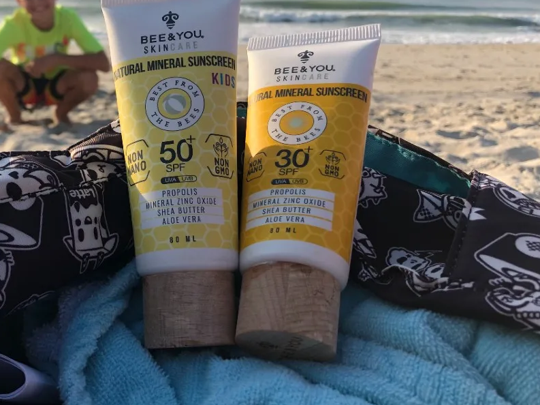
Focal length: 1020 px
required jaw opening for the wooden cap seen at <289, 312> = 0.037m
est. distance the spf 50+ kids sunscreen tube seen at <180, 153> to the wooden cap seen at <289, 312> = 0.076m
